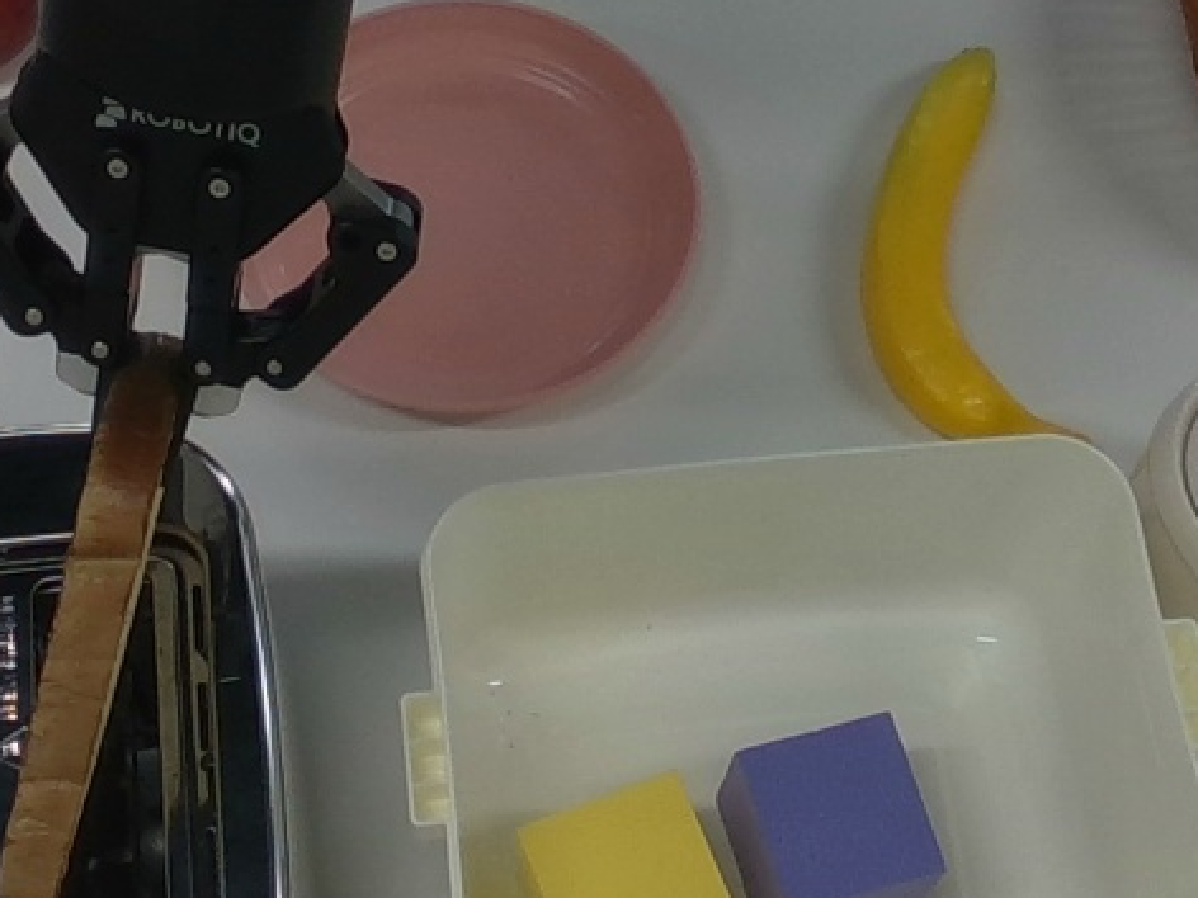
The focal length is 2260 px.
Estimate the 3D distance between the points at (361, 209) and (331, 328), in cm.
3.3
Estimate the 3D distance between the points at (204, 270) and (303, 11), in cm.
8.2
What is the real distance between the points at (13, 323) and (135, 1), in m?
0.114
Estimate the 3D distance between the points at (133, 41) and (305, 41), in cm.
4.0
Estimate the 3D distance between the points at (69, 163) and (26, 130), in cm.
1.3
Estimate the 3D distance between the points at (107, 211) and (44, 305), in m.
0.038
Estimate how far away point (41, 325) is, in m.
0.592
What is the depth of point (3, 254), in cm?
58.0
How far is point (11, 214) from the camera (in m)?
0.586
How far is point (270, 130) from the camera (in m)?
0.559
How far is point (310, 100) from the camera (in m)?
0.544
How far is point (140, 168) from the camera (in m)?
0.565
